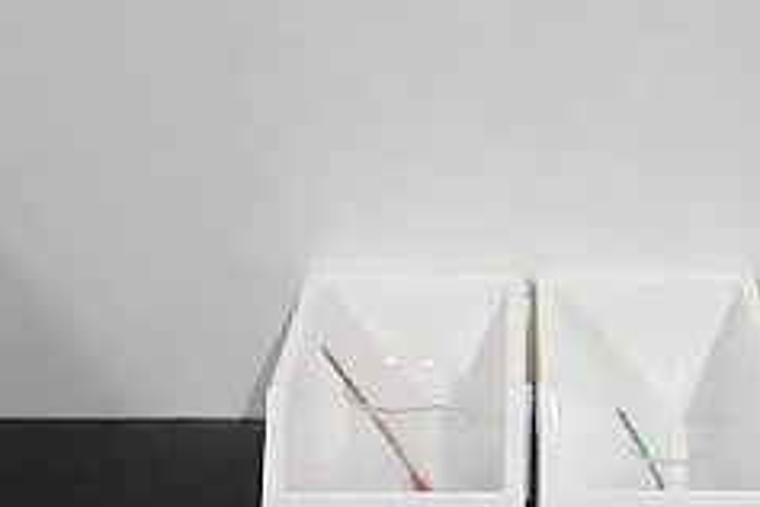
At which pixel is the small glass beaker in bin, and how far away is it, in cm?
(412, 386), 111.5 cm
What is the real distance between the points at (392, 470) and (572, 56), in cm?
30.1
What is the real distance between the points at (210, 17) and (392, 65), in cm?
12.3
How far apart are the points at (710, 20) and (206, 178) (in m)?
0.355
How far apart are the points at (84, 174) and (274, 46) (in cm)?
15.9
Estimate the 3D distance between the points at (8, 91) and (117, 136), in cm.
7.9
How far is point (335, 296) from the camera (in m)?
1.099
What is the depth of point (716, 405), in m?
1.130
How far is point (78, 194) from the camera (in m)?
1.076
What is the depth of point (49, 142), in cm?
106.4
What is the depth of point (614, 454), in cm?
109.3
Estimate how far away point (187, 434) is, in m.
1.138
